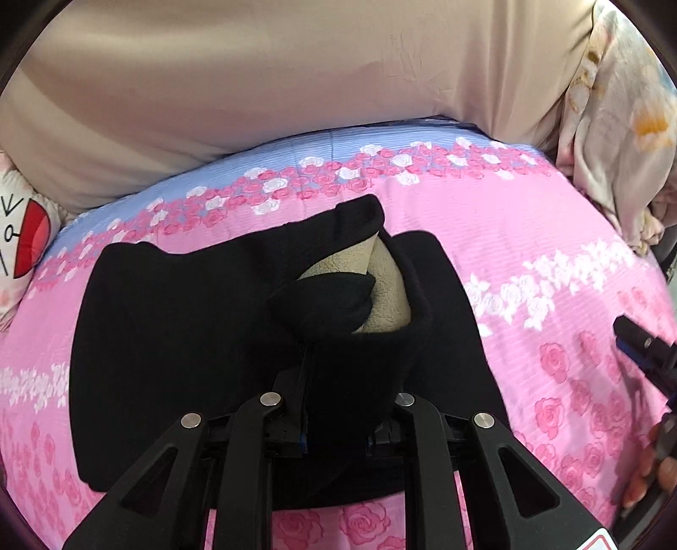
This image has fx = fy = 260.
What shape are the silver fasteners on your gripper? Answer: The silver fasteners are round.
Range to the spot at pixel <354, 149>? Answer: 39 cm
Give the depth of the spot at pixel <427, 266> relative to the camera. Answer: 20 cm
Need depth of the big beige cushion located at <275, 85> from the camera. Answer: 28 cm
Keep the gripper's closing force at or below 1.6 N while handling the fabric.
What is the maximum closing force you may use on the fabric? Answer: The maximum closing force is 1.6 N.
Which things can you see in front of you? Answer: I can see a folded black garment with a beige lining, a printed sheet, a large beige cushion, part of a white cushion with a red print, a bunched patterned cloth, my gripper jaws, and part of a hand holding a black device.
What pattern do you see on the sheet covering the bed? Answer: The sheet has a floral pattern of pink and white roses.
